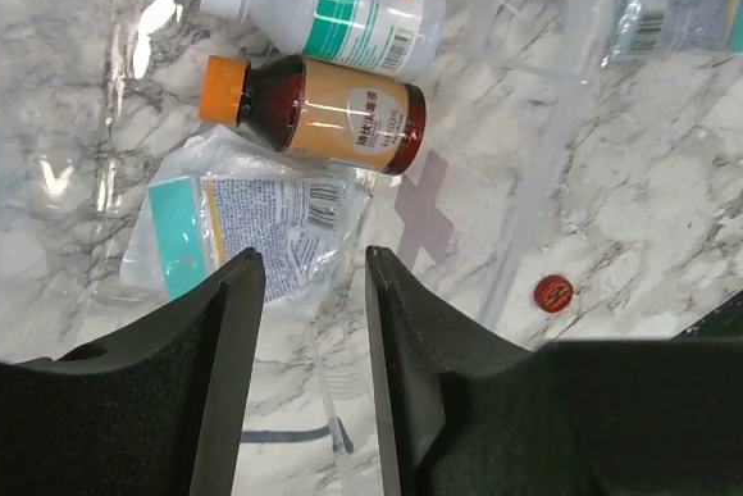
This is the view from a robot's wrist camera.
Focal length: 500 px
depth reading for the white bottle at <328, 8> = 19.8cm.
range to the brown bottle at <311, 108> = 21.3cm.
width of the brown bottle at <311, 108> in scene = 4.0cm.
the orange cap span across = 1.5cm.
the brown bottle at <311, 108> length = 9.7cm.
max dimension of the orange cap = 2.8cm.
